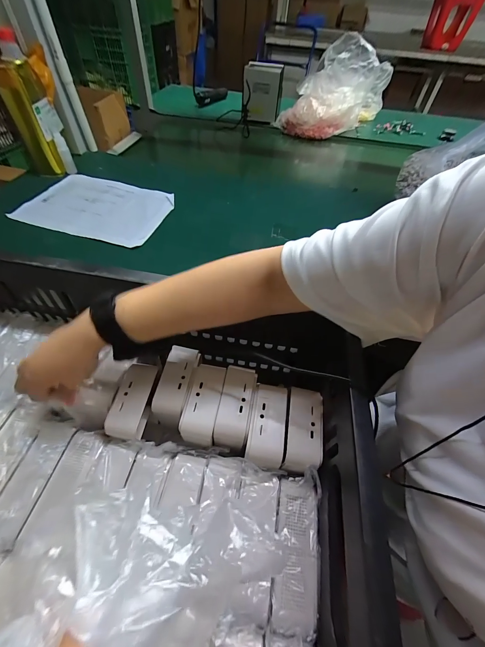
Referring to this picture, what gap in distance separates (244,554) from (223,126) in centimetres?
117.1

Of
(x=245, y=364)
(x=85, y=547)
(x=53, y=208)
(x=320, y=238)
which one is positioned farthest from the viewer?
(x=53, y=208)

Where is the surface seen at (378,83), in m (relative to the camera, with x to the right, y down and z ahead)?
(0.469, -0.824, 0.943)

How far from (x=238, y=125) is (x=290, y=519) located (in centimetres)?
113.1

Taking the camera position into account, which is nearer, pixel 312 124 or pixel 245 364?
pixel 245 364

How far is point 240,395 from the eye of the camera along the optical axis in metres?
0.36

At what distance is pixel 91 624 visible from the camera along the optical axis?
14.8cm

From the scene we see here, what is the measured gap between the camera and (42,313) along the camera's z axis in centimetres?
44.1

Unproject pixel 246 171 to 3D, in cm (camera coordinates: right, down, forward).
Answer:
(1.2, -46.8, 84.2)

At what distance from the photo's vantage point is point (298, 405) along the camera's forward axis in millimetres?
348

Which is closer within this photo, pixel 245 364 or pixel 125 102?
pixel 245 364

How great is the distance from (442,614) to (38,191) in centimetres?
91.1

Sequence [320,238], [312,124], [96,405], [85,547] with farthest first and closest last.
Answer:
[312,124] > [96,405] > [320,238] > [85,547]

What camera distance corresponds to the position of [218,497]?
310 mm

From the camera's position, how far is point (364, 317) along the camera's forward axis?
0.28 meters

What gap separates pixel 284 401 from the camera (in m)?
0.35

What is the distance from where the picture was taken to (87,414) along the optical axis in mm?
350

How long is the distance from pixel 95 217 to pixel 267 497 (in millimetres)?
599

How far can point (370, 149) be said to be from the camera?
3.121 ft

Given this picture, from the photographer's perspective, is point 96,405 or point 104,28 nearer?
point 96,405

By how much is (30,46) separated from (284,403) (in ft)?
2.79

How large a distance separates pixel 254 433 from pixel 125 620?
19.6cm

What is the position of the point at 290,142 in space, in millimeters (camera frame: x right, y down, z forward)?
(164, -621, 942)
